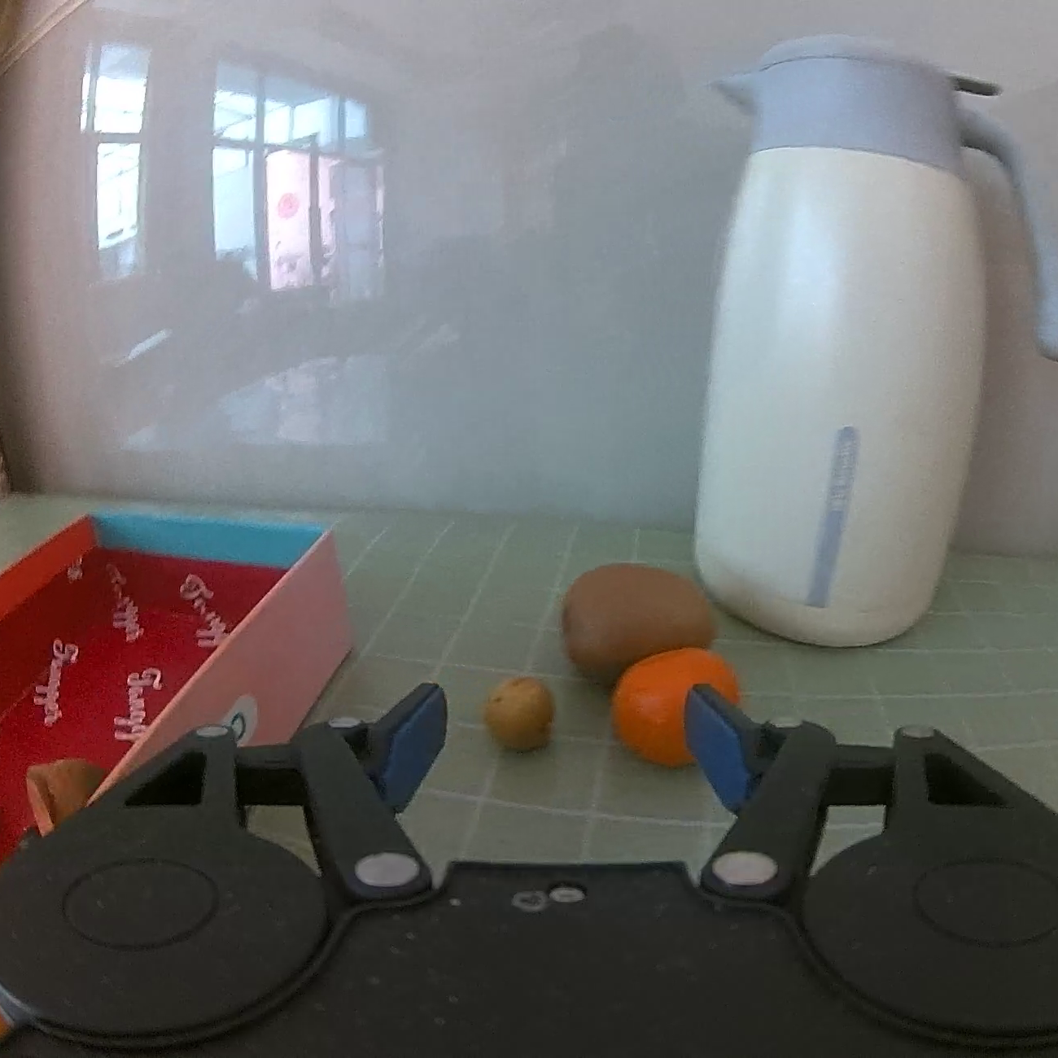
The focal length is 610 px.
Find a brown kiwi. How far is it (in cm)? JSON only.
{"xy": [636, 623], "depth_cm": 21.7}
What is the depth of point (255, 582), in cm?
24.9
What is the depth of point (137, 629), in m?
0.25
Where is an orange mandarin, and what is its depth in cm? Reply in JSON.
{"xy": [664, 705], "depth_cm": 18.2}
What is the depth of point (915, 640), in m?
0.25
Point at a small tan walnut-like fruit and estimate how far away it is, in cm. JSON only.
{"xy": [519, 713], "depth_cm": 19.3}
